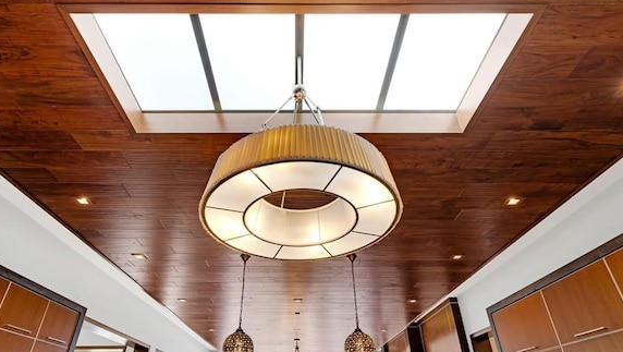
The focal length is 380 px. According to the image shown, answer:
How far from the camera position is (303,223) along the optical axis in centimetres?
174

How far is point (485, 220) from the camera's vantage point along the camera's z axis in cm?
287

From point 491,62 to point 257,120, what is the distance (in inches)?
46.7

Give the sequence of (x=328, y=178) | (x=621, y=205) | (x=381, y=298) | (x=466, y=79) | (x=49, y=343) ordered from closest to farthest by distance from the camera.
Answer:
(x=328, y=178) → (x=466, y=79) → (x=621, y=205) → (x=49, y=343) → (x=381, y=298)

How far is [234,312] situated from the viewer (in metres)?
5.08

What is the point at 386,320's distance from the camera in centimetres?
582

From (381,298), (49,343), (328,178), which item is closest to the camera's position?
(328,178)

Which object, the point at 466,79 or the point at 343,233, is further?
the point at 466,79

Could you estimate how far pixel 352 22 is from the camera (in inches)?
70.9

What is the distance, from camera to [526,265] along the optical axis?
11.7 ft

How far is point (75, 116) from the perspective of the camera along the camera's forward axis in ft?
6.04

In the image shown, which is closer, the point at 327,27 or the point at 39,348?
the point at 327,27

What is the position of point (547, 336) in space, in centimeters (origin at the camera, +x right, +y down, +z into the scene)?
(186, 126, 300)

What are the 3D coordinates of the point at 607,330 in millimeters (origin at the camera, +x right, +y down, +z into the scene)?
(1869, 980, 2422)

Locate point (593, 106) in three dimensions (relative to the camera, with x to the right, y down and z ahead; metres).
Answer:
(1.38, -0.34, 1.89)

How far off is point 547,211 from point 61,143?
3.22m

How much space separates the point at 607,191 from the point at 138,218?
130 inches

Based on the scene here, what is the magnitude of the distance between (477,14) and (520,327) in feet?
9.52

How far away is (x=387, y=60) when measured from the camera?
1.92 m

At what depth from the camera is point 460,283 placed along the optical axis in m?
4.25

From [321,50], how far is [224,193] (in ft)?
3.07

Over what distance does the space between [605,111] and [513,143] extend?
16.5 inches

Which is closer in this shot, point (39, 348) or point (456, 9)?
point (456, 9)
